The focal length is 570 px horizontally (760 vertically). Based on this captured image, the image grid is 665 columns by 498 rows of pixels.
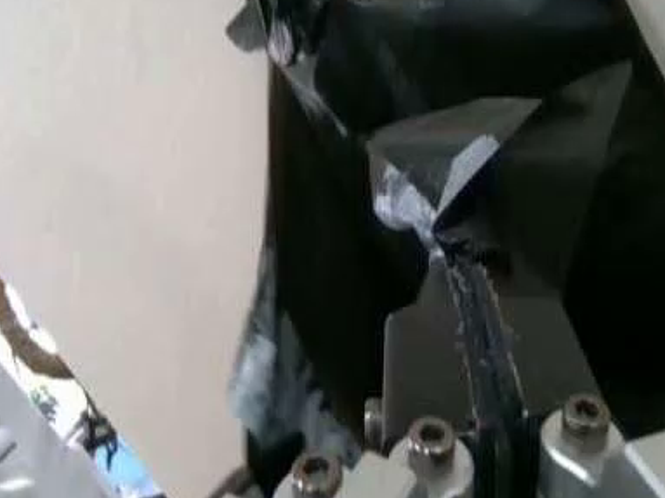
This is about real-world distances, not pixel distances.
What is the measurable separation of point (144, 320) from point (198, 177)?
188 mm

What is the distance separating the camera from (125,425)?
74.5cm

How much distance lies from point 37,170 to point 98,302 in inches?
4.77

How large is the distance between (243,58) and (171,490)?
516 millimetres

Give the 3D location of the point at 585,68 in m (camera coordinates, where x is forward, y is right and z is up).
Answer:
(0.268, 0.125, 0.067)

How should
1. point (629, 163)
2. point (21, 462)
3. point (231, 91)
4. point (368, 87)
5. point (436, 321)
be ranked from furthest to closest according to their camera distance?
point (21, 462) > point (231, 91) > point (368, 87) > point (629, 163) > point (436, 321)

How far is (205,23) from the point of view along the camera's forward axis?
414mm

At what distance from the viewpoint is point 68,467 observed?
1.303 m

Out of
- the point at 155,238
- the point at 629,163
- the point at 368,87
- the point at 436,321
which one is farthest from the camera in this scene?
the point at 155,238

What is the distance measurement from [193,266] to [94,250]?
0.137 m

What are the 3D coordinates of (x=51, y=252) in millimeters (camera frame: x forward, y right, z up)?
(658, -307, -4)

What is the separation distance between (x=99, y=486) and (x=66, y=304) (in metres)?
0.764

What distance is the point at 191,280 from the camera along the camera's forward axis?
0.550 meters

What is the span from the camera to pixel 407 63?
0.318m

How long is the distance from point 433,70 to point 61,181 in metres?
0.425

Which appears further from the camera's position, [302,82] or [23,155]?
[23,155]

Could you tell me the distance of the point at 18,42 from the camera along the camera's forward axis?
1.748ft

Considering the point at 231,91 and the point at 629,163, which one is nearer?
the point at 629,163

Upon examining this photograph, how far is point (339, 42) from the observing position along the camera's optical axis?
336mm

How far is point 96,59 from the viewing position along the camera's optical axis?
48.9cm

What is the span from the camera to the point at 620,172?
0.903ft

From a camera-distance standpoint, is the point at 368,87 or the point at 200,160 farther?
the point at 200,160

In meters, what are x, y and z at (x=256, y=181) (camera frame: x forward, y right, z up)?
(0.454, -0.058, 0.039)
